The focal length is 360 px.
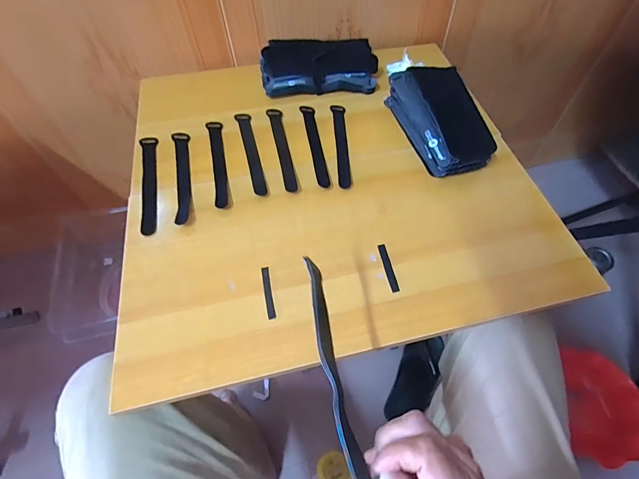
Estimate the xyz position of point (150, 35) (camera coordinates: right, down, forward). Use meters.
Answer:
(-0.304, -0.371, 0.674)

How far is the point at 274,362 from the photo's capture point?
0.41 m

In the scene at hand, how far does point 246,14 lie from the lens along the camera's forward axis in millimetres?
665

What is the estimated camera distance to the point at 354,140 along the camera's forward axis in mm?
593

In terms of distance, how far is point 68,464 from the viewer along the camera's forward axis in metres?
0.39

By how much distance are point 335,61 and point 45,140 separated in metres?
0.63

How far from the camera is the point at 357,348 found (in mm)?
404

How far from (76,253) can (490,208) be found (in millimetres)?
953

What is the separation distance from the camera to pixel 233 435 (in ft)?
2.10

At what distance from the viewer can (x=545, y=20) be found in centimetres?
75.2

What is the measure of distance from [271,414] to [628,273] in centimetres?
103.4

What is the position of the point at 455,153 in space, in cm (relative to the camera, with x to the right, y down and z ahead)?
(19.3, -12.2, 49.9)

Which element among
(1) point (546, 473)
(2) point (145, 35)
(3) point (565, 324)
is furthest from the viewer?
(3) point (565, 324)

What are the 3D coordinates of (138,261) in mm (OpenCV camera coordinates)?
(-231, 28, 477)

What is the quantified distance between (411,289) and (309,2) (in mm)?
561

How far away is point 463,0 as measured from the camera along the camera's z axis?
0.70m

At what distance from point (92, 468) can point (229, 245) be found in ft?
0.89

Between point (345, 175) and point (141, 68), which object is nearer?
point (345, 175)

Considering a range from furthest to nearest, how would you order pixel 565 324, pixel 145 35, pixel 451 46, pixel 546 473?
pixel 565 324 → pixel 451 46 → pixel 145 35 → pixel 546 473

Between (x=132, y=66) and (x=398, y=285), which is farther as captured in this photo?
(x=132, y=66)

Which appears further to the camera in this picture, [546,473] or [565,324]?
[565,324]

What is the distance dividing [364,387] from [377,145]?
58.7 centimetres

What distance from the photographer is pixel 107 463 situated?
37.0 centimetres
